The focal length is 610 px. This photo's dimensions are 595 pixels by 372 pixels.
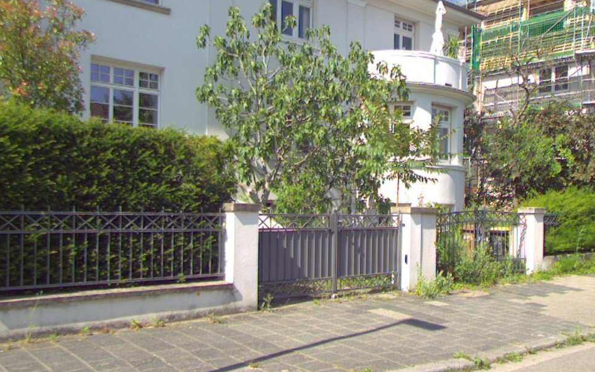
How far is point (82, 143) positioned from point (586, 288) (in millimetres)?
8981

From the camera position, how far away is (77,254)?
6.91 meters

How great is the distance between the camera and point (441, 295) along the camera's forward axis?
31.2ft

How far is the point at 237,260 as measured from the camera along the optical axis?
784 cm

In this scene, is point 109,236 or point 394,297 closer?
point 109,236

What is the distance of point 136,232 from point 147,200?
1.67ft

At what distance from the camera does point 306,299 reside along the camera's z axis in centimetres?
883

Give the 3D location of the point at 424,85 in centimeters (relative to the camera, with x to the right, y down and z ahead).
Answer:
(382, -288, 1812)

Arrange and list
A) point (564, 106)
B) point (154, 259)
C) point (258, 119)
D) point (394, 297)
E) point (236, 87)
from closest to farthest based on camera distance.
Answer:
point (154, 259) < point (394, 297) < point (258, 119) < point (236, 87) < point (564, 106)

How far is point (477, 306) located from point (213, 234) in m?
3.98

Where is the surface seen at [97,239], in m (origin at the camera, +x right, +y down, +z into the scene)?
(-2.29, 0.60, 7.04)

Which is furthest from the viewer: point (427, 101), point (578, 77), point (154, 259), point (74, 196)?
point (578, 77)

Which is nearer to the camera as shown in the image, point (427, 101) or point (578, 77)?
point (427, 101)

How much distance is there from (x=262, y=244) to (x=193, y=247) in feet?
3.29

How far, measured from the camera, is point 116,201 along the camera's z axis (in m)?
7.20

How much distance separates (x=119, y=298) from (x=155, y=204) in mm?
1165

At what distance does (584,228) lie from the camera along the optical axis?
13.4 metres

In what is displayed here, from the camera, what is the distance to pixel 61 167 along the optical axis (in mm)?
6808

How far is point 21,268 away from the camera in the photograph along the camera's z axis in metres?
6.58

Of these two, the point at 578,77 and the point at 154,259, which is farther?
the point at 578,77

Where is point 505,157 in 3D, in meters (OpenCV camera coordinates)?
(7.80, -1.03, 22.43)

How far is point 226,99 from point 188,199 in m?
8.00

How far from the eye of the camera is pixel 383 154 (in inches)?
516
